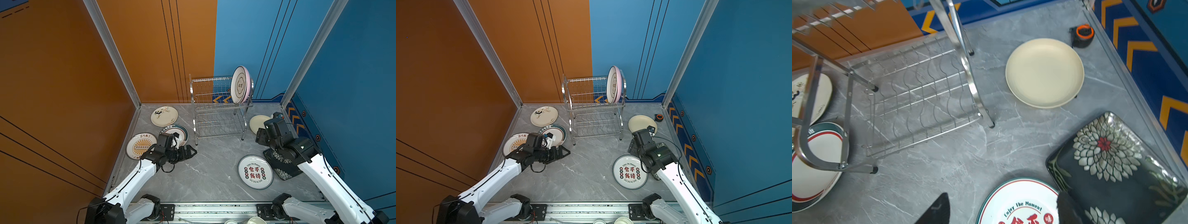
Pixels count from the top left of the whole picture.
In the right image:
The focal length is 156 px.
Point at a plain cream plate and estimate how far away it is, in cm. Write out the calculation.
Location: (1045, 73)
Opposite edges: (1005, 73), (1084, 73)
Apparent span = 1084 - 1005 = 79 px
Real span ~ 20.0 cm
Depth = focal length * real span / apparent span = 156 * 20.0 / 79 = 39.5 cm
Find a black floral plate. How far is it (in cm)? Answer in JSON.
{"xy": [1115, 169], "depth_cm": 32.1}
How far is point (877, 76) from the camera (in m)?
0.495
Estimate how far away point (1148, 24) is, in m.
0.373
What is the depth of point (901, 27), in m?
0.524
